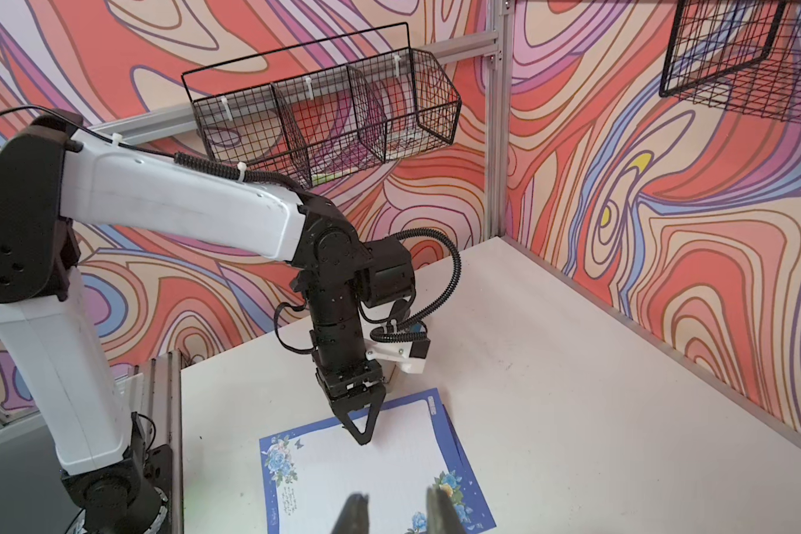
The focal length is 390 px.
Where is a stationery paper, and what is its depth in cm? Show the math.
Location: (316, 465)
Edge pixels: (267, 526), (462, 449)
Span in pixels = sqrt((462 - 267)^2 + (526 - 449)^2) = 210 px
True span ≈ 26.0 cm
Distance = focal length * true span / span in pixels = 390 * 26.0 / 210 = 48.3 cm
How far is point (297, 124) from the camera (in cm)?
64.1
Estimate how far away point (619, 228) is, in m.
0.665
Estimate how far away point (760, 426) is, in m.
0.501
